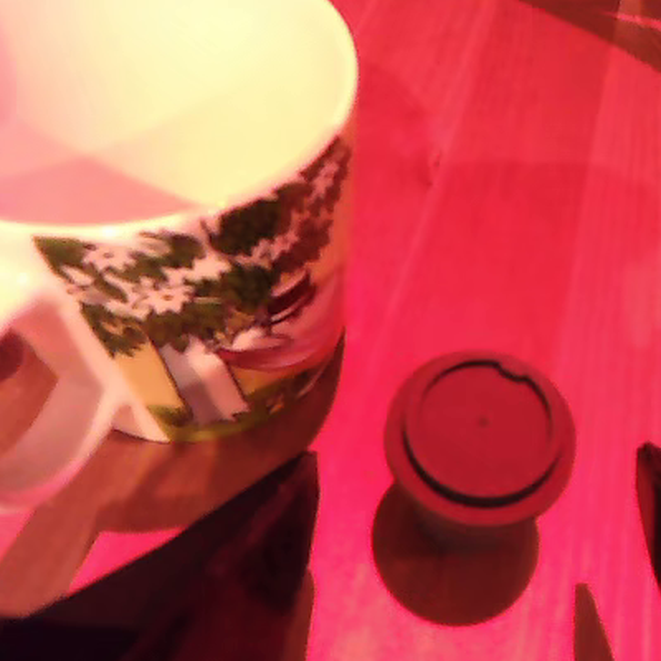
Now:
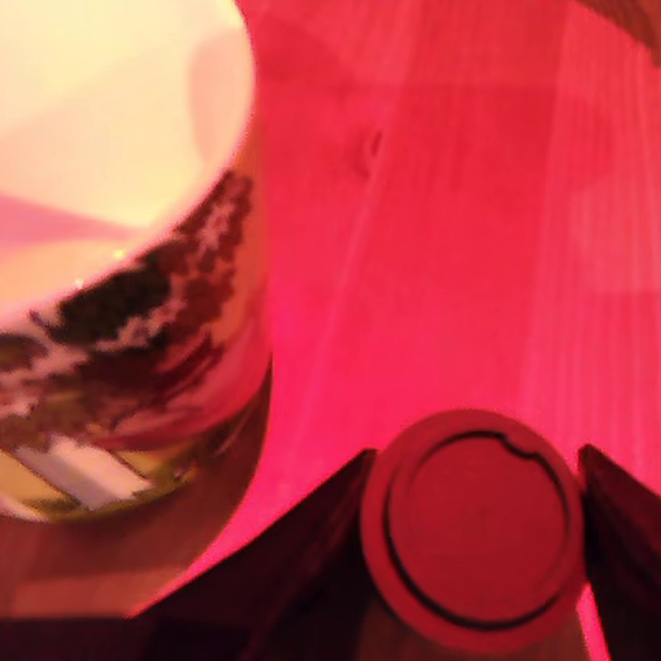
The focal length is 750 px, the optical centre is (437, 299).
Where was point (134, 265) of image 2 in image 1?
[271, 195]
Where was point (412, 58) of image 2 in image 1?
[472, 91]
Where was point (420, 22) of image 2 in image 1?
[480, 62]
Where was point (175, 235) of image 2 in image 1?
[299, 178]
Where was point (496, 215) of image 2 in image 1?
[540, 221]
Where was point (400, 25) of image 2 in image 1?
[463, 64]
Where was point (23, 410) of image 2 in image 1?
[177, 307]
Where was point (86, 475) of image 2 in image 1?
[204, 384]
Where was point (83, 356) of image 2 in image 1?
[226, 265]
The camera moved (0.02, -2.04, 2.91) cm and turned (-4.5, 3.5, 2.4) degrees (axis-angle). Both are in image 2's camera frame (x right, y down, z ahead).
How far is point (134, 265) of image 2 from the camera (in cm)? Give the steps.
In image 1: (271, 195)
Lens distortion: small
With the camera's turn undone = (271, 195) rotated by (4.5, -3.5, -2.4) degrees = (214, 140)
Shift in y = 140 - 265 = -125 px
Pixels from centre = 140 - 299 = -159 px
Depth = (focal length * move down - pixels from centre * move ahead) / shift = (750 * (-2.04) - (-159) * 2.91) / (-125) = (-1530 - (-462.69)) / (-125) = -1067.31 / (-125) = 8.5 cm
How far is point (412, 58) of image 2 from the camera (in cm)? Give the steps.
In image 1: (472, 91)
Lens distortion: small
With the camera's turn undone = (472, 91) rotated by (4.5, -3.5, -2.4) degrees = (416, 26)
Shift in y = 26 - 58 = -32 px
Pixels from centre = 26 - 299 = -273 px
Depth = (focal length * move down - pixels from centre * move ahead) / shift = (750 * (-2.04) - (-273) * 2.91) / (-32) = (-1530 - (-794.43)) / (-32) = -735.57 / (-32) = 23.0 cm
